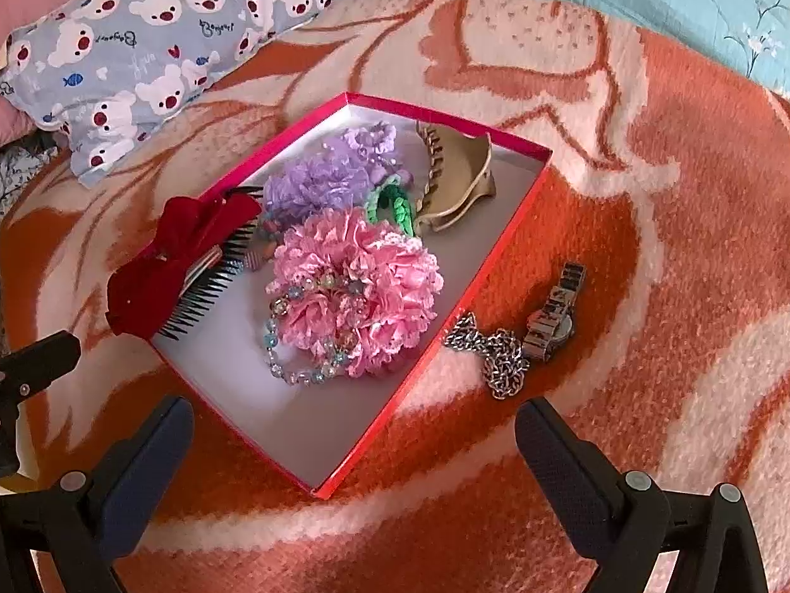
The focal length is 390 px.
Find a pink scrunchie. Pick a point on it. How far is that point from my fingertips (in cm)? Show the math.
Where the fingertips would meet: pixel (354, 392), depth ≈ 12.9 cm
Pink scrunchie: pixel (401, 278), depth ≈ 19.5 cm
Forward = object depth − fingertip depth = 19.5 − 12.9 = 6.6 cm
Right of the fingertips ≈ 2.4 cm
Down from the fingertips ≈ -4.0 cm
Total distance = √(forward² + right² + down²) = √(6.6² + 2.4² + (-4.0)²) = 8.1 cm
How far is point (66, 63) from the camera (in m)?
0.350
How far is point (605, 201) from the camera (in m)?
0.272
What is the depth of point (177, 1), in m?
0.398
